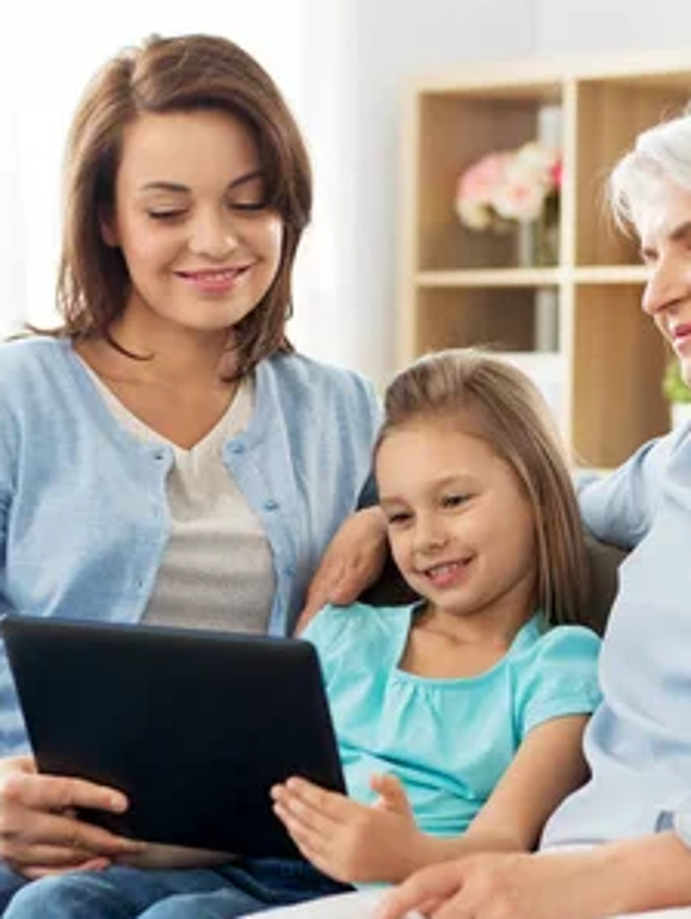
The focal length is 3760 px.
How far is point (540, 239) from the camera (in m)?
4.902
